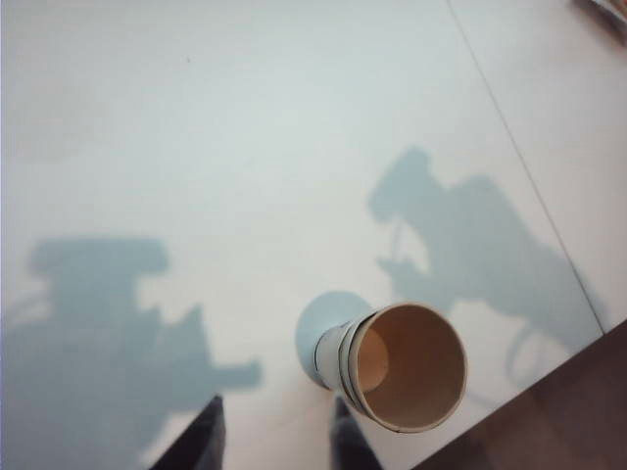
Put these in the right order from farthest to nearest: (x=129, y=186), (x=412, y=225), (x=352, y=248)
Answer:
(x=412, y=225)
(x=352, y=248)
(x=129, y=186)

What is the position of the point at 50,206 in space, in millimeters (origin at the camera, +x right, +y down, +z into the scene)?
(-201, -22, 331)

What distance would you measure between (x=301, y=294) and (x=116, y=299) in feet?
0.472

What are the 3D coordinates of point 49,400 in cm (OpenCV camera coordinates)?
(-18.7, 11.3, 30.6)

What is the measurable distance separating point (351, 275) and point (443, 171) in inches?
6.02

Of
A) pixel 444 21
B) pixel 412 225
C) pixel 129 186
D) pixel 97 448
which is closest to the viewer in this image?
pixel 97 448

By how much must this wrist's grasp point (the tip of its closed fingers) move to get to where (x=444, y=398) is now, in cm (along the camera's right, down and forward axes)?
(8.7, 6.5, 18.9)

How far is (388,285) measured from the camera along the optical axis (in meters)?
0.410

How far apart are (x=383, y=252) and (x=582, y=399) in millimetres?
1250

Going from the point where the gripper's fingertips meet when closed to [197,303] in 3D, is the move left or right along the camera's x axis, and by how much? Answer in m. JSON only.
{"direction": "left", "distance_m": 0.089}

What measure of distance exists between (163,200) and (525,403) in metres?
1.247

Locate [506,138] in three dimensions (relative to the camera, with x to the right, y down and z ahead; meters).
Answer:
(0.205, -0.109, 0.496)

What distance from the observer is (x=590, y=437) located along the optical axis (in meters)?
1.307

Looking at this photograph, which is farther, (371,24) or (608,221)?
(608,221)

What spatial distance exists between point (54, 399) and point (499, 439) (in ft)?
3.945

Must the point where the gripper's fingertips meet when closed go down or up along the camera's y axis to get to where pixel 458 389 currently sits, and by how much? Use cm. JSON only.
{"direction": "down", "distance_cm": 5.7}

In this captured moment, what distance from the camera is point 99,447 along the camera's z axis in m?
0.310

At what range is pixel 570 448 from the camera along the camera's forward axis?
1275mm

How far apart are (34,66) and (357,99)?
27.5cm

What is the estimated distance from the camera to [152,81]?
0.375 meters

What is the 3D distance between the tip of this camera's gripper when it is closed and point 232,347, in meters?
0.271

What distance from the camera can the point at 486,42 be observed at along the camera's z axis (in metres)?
0.516

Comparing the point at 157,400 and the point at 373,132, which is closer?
the point at 157,400

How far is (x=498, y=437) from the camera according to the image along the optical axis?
121.0 centimetres

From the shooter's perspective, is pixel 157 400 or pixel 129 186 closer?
pixel 157 400

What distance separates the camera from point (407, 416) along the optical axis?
0.938 ft

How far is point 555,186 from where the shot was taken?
50.6 cm
